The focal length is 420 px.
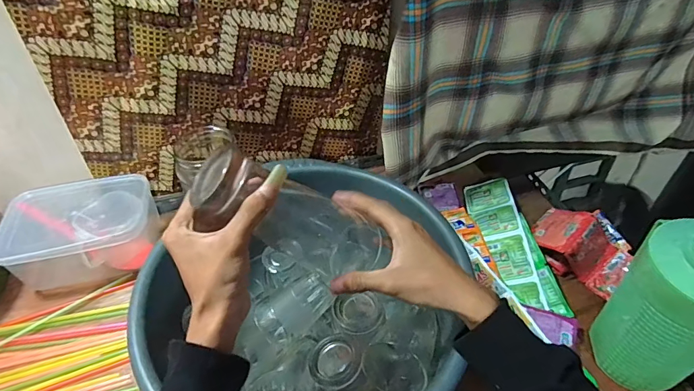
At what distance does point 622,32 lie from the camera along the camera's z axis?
62.8cm

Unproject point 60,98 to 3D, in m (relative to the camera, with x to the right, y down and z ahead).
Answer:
(-0.392, -0.132, 0.580)

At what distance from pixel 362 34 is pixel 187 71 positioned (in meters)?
0.262

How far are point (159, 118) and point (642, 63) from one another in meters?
0.771

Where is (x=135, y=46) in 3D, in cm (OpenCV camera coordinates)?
(-28.0, -19.7, 56.1)

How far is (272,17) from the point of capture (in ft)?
1.923

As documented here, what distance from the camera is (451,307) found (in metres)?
0.346

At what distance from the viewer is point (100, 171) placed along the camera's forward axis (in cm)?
67.3

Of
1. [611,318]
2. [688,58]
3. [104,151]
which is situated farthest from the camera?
[688,58]

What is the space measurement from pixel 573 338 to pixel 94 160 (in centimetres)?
72.7

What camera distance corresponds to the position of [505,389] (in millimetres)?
341

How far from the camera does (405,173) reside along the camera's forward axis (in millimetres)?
632

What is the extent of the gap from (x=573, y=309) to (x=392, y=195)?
30.3 centimetres

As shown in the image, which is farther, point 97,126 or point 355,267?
point 97,126

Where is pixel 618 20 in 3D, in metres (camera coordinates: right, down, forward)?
(0.391, -0.252, 0.610)

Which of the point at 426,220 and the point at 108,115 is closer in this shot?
the point at 426,220

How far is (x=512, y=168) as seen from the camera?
782 millimetres

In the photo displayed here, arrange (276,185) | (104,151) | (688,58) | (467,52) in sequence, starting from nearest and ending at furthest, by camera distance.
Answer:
(276,185) → (467,52) → (104,151) → (688,58)

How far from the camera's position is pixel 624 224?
43.65 inches

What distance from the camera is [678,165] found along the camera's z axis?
41.77 inches

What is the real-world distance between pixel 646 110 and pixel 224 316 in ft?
2.687

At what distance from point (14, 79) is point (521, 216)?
0.721 meters

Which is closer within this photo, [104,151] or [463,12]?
[463,12]
